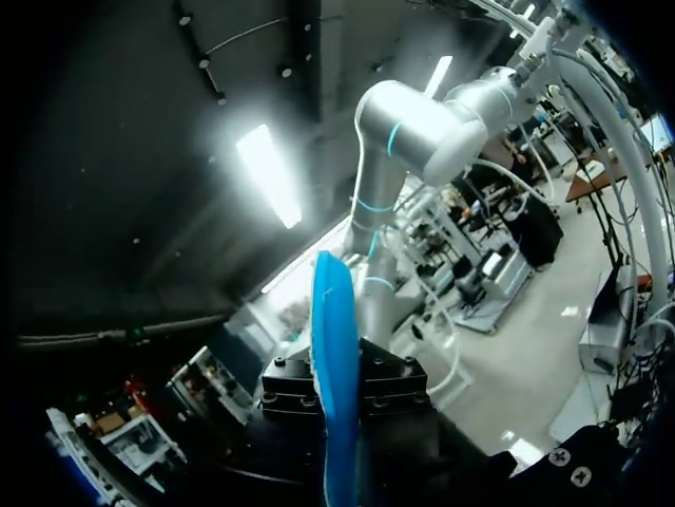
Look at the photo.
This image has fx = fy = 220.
### In this photo, does the point at (x=258, y=112) lie less than 3 metres from the point the shot was taken from?
yes

### In this photo, does the point at (x=323, y=182) lie less than 2 metres from the point the shot was taken from?
no

### In this photo, does the point at (x=240, y=181) lie less than 6 metres from the point the shot was taken from?
yes

### In this photo, does the point at (x=380, y=131) lie less than 0.14 metres from the point the shot was taken from?
no

### In this photo, does the point at (x=283, y=205) lie less than 2 metres from the point the shot was taken from?
no

